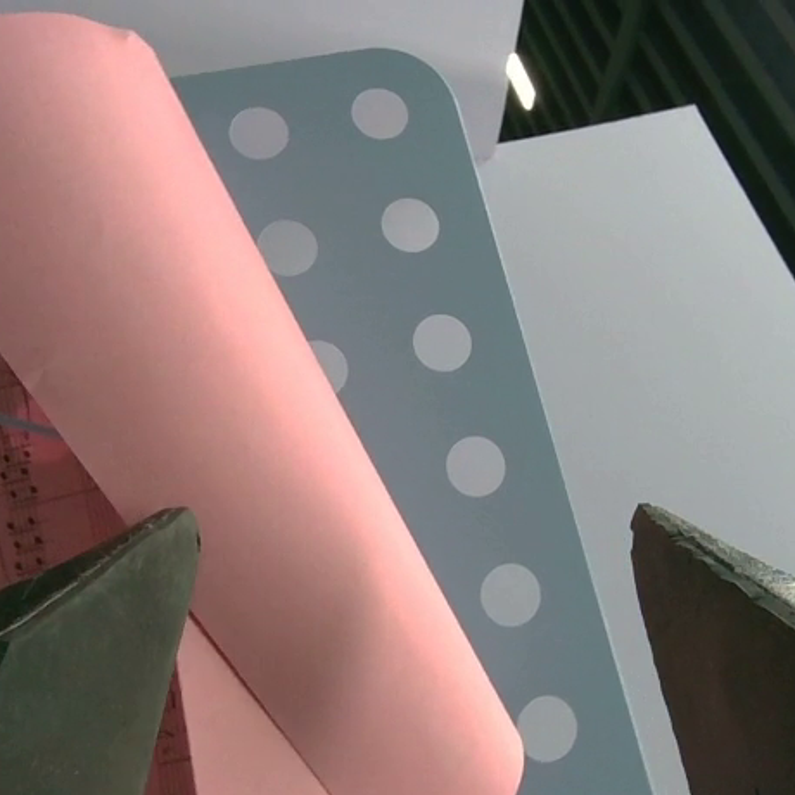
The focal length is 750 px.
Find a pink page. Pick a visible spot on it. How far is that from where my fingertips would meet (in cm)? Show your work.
Where the fingertips would meet: pixel (406, 558), depth ≈ 14.8 cm
Pink page: pixel (7, 120), depth ≈ 14.3 cm
Ahead = object depth − fingertip depth = 14.3 − 14.8 = -0.5 cm
Right of the fingertips ≈ -7.7 cm
Down from the fingertips ≈ -8.5 cm
Straight-line distance = √(ahead² + right² + down²) = √((-0.5)² + (-7.7)² + (-8.5)²) = 11.5 cm
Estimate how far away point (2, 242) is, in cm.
14.4
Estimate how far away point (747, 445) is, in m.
0.754
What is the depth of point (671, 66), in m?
2.428
